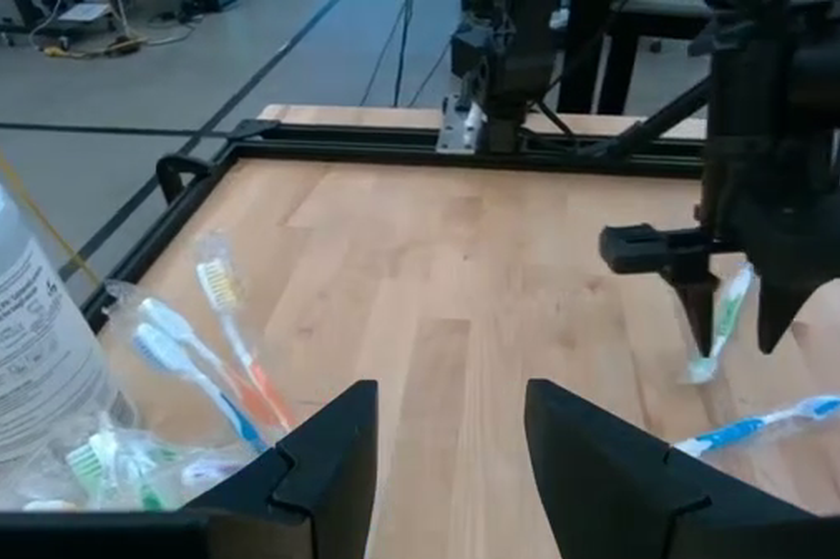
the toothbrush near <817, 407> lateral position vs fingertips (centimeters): 30.4 right
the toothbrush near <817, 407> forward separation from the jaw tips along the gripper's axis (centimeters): 25.5
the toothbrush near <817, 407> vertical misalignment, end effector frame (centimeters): 15.5 down
